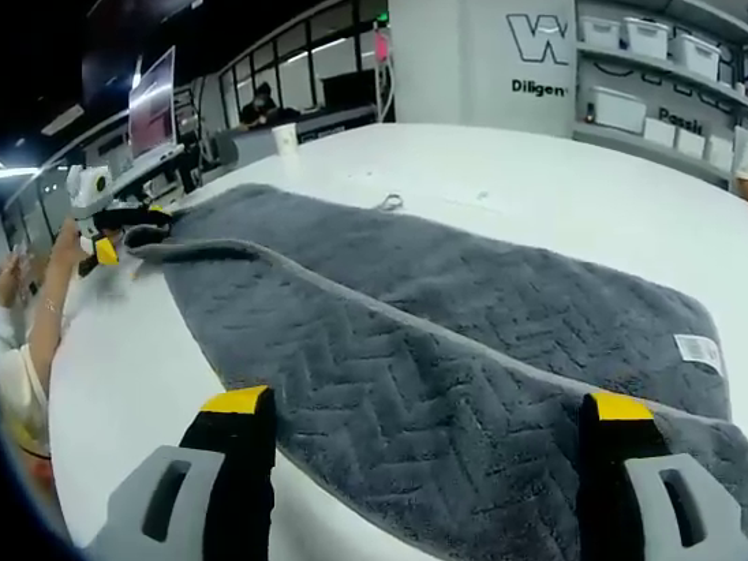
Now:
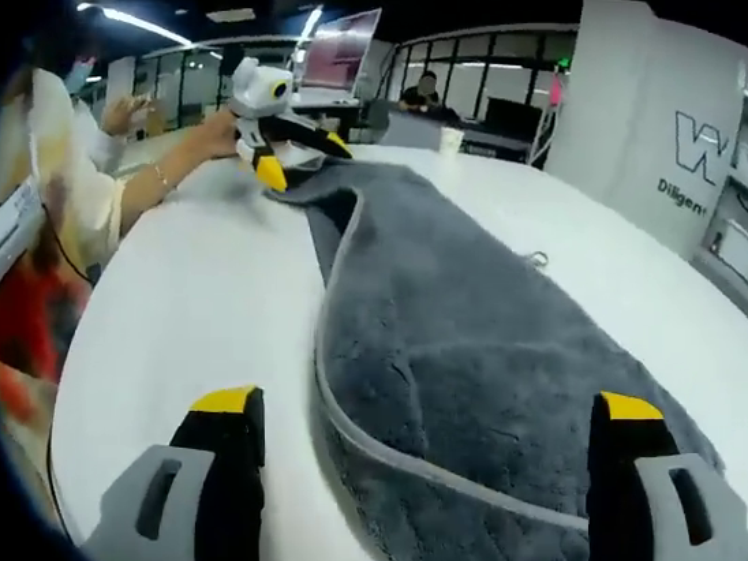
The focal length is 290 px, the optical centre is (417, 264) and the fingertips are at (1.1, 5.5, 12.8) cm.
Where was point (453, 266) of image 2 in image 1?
[308, 253]
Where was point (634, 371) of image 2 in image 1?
[540, 264]
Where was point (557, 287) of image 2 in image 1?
[415, 219]
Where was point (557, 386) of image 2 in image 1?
[446, 320]
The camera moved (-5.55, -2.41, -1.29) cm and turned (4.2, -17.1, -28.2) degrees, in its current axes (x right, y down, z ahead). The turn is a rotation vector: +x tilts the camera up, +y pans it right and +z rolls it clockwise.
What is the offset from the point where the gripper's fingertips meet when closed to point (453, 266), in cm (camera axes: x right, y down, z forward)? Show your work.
Match in image 1: (308, 253)
Lens distortion: too large to triangulate
Depth ≈ 29.5 cm
Right of the camera = (x - centre x) * depth / focal length = (453 - 417) * 29.5 / 290 = 3.7 cm
Down from the camera = (y - centre y) * depth / focal length = (266 - 264) * 29.5 / 290 = 0.2 cm
Offset = (right, down, depth) - fingertips = (3.7, 0.2, 29.5) - (1.1, 5.5, 12.8) = (2.6, -5.3, 16.7) cm
Would the fingertips close on that exact spot? no
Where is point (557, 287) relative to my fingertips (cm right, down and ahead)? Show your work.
Match in image 1: (415, 219)
Lens distortion: too large to triangulate
Depth ≈ 30.0 cm
Right of the camera ≈ 15.7 cm
Down from the camera ≈ 2.5 cm
Offset = (right, down, depth) - fingertips = (15.7, 2.5, 30.0) - (1.1, 5.5, 12.8) = (14.6, -3.0, 17.2) cm
Would the fingertips close on that exact spot? no
